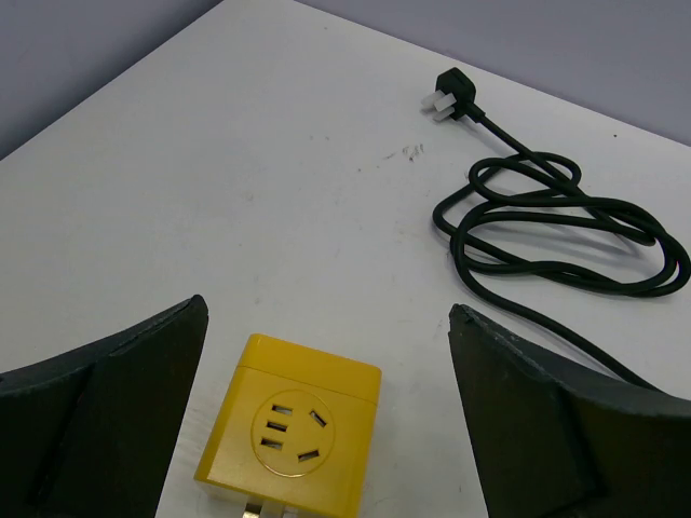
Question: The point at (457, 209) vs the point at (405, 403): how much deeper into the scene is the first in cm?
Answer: The point at (457, 209) is 9.0 centimeters farther back.

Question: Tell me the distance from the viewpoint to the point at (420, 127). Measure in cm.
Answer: About 37.2 centimeters from the camera.

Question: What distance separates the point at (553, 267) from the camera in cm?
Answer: Roughly 28.8 centimeters from the viewpoint.

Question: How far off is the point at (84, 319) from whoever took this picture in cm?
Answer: The camera is 22.7 centimeters from the point at (84, 319).

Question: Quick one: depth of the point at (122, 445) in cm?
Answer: Around 9.5 centimeters.

